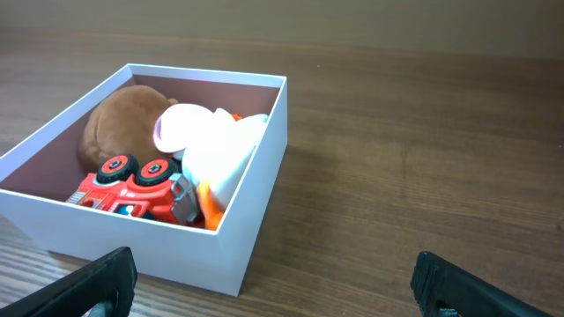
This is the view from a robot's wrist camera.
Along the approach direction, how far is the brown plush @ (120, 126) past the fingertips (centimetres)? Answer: 18.0 cm from the fingertips.
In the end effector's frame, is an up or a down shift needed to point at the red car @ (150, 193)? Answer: It's down.
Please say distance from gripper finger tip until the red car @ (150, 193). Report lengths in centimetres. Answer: approx 15.8 cm
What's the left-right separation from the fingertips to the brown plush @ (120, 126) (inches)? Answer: Just about 5.9 in left.
